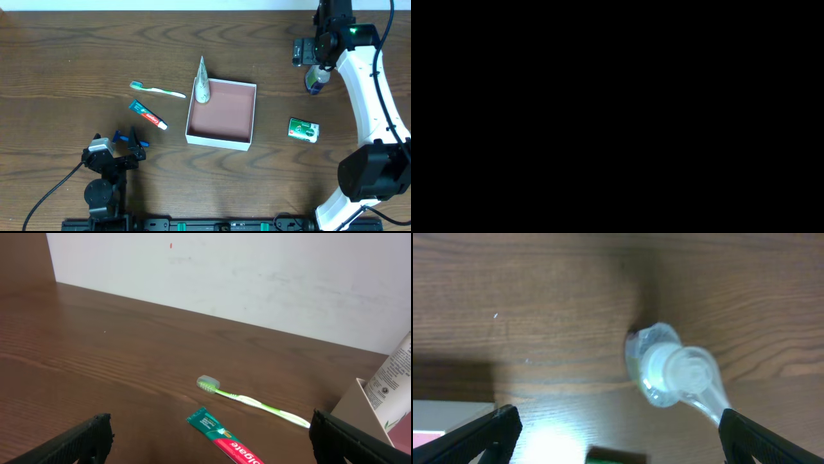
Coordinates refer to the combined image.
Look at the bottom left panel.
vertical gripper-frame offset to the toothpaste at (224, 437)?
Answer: 146 mm down
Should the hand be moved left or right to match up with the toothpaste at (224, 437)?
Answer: right
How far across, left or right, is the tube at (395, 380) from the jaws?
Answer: 216 mm to the right
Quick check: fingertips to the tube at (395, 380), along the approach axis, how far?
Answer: approximately 126 mm
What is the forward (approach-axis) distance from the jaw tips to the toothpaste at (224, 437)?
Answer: approximately 117 mm
